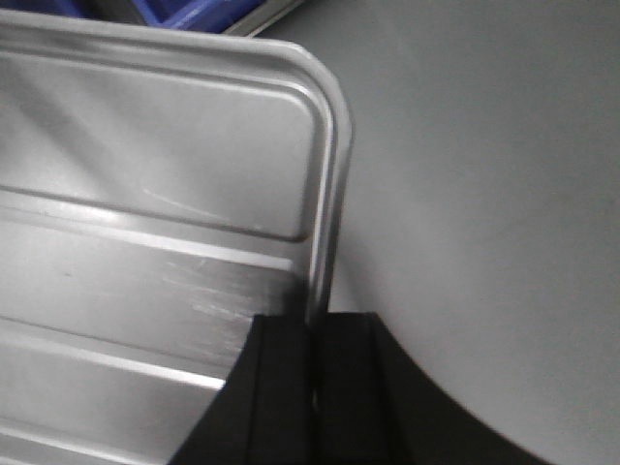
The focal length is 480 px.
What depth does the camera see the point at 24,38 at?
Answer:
About 128 millimeters.
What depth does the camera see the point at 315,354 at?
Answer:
About 97 millimeters.
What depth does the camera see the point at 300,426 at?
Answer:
About 72 millimeters.
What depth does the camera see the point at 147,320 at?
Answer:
About 139 millimeters.
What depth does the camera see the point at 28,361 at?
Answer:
About 151 millimeters.
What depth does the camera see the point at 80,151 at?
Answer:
About 136 millimeters.
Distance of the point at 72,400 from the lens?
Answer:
Roughly 152 millimeters.
